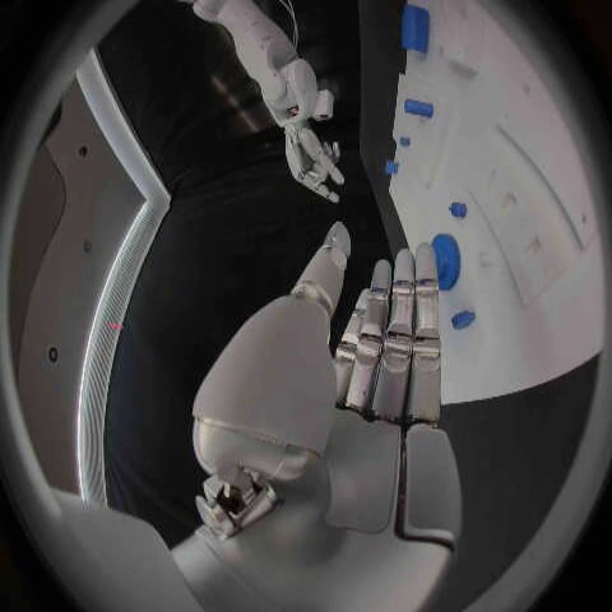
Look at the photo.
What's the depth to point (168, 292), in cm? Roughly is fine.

~70 cm.

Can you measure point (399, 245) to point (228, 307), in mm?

~599 mm.

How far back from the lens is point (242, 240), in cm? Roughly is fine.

~76 cm.

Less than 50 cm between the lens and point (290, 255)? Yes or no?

No.

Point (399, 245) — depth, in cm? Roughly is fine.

~30 cm.

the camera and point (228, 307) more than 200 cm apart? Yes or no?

No.

